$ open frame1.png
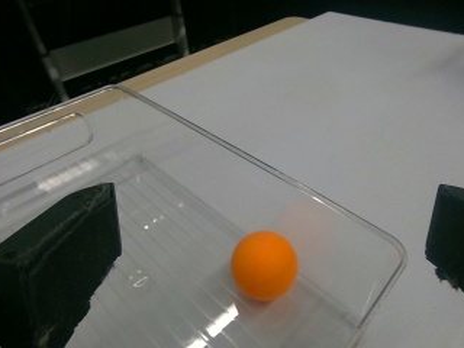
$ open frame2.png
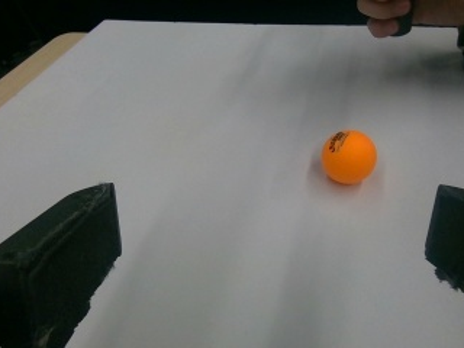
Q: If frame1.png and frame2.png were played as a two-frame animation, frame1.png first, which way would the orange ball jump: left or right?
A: right
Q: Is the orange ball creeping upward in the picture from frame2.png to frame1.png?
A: no
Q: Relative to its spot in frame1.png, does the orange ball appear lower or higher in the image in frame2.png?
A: higher
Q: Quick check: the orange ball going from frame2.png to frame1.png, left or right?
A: left
